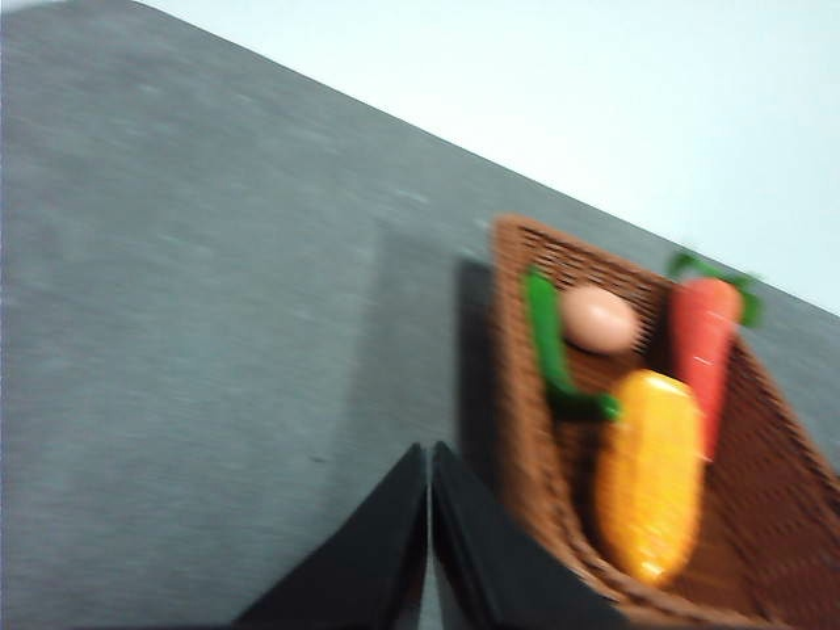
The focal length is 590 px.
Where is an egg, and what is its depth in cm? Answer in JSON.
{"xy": [600, 319], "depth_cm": 39.5}
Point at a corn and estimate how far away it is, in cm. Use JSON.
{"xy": [650, 474], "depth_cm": 26.4}
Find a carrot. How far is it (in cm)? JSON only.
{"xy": [705, 347], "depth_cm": 38.9}
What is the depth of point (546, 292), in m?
0.383
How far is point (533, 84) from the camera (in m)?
0.677
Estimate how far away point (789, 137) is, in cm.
71.2
